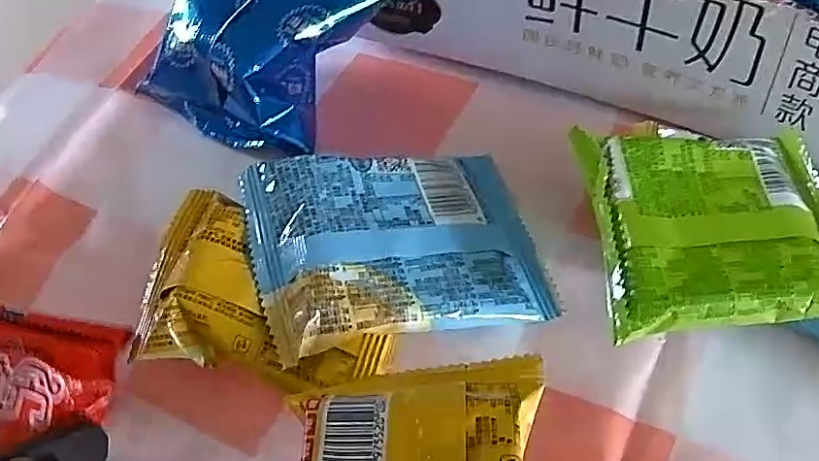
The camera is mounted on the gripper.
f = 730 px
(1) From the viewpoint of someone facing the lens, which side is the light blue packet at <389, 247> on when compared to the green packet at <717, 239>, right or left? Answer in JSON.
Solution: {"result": "right"}
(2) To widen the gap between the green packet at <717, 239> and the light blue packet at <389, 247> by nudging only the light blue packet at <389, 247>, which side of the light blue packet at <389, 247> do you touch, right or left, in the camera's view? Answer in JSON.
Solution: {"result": "right"}
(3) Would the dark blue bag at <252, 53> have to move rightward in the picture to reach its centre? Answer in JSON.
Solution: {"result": "yes"}
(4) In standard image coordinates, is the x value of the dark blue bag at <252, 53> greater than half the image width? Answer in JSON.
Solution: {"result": "no"}
